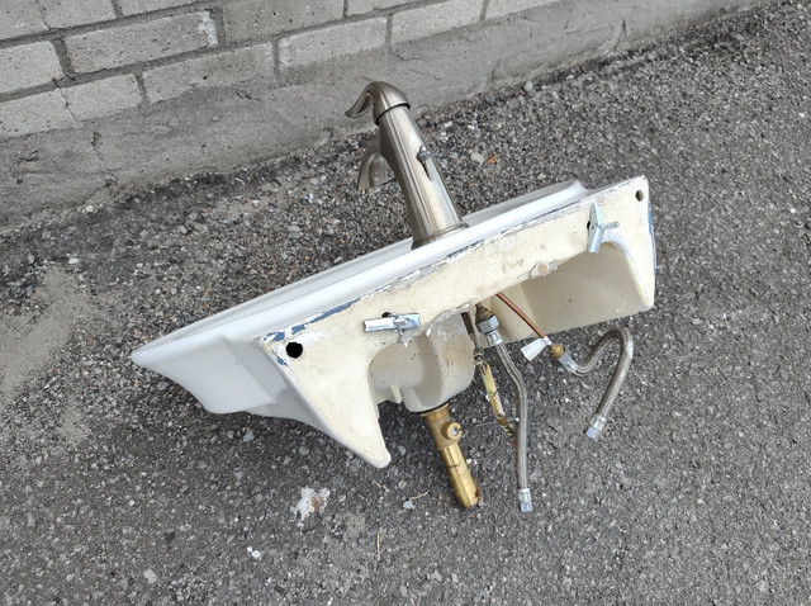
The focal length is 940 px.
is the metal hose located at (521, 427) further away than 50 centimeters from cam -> yes
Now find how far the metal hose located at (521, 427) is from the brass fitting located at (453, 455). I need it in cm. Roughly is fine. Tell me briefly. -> It's about 15 centimeters.
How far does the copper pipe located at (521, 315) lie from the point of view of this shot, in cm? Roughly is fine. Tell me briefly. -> It's about 106 centimeters away.
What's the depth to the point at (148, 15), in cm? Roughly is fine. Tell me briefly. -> Roughly 118 centimeters.
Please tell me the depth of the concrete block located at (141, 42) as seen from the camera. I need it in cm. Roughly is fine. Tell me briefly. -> Around 119 centimeters.
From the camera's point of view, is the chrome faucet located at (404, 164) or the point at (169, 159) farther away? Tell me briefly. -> It's the point at (169, 159).
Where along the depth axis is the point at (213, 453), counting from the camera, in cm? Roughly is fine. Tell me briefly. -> Close to 122 centimeters.
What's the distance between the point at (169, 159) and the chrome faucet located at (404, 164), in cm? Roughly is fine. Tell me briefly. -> Straight line: 45 centimeters.
